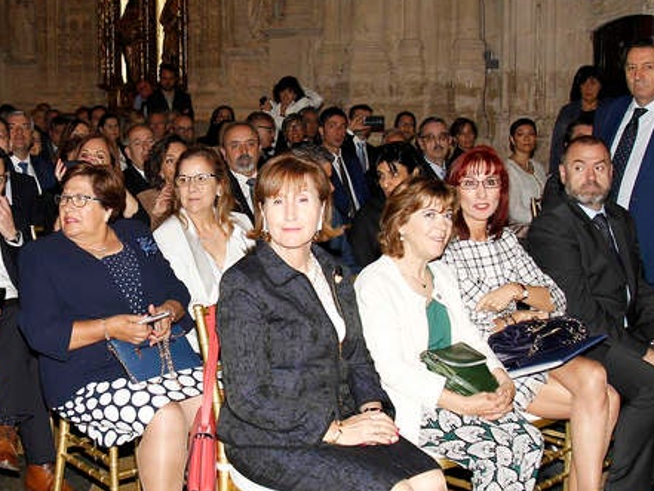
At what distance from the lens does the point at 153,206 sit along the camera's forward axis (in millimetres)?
5174

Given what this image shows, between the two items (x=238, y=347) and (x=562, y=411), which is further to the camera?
(x=562, y=411)

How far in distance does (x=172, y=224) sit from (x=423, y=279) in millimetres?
1352

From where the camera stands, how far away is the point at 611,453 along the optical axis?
4.09m

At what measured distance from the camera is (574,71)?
471 inches

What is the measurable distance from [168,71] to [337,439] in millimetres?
10614

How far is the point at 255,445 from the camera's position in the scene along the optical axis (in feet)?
9.51

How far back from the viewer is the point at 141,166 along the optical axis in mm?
6977

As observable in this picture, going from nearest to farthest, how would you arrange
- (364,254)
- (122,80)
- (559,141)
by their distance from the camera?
1. (364,254)
2. (559,141)
3. (122,80)

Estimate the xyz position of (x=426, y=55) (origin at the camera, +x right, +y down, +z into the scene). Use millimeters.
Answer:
(1156, -2231, 11567)

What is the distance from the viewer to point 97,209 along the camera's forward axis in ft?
12.1

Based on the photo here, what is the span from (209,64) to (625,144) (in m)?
9.84

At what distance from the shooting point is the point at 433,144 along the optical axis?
7.34 m

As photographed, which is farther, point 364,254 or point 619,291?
point 364,254

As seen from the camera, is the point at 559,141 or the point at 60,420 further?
the point at 559,141

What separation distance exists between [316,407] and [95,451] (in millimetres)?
1229

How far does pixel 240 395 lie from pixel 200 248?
155 cm

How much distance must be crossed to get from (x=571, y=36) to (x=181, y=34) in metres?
5.58

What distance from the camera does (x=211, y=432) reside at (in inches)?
119

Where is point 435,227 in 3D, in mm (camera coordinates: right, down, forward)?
(357, -60, 3288)

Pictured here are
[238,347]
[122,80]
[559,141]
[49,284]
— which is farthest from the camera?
[122,80]

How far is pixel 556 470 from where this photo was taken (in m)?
4.63

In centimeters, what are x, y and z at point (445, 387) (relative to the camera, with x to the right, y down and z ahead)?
(38, 46, 322)
